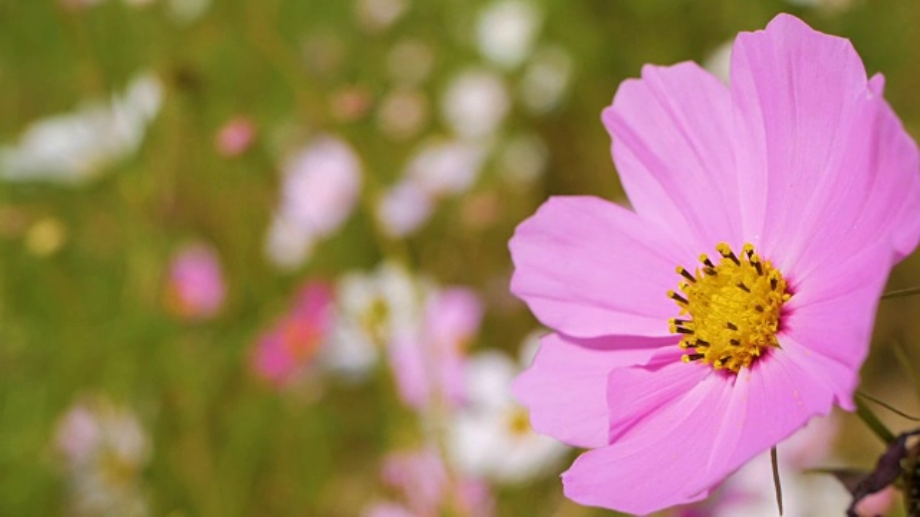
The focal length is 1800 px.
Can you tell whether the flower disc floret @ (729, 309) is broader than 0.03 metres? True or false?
false
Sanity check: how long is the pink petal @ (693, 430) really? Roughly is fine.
~0.04 metres
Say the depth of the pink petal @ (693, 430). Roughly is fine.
~0.25 metres
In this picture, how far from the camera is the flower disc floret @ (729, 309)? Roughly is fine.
~0.26 metres
